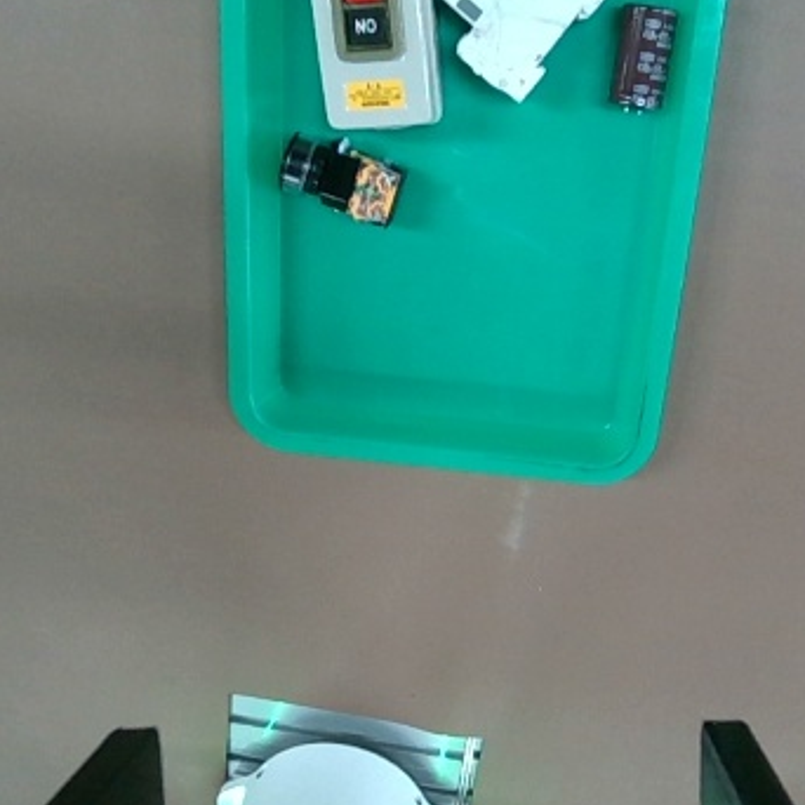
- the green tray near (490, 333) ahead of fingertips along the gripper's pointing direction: 411 millimetres
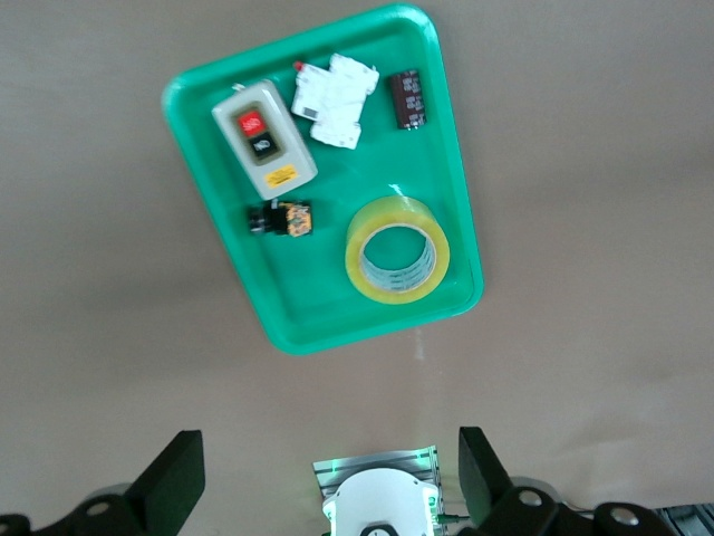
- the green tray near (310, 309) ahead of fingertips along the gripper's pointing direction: 377 millimetres
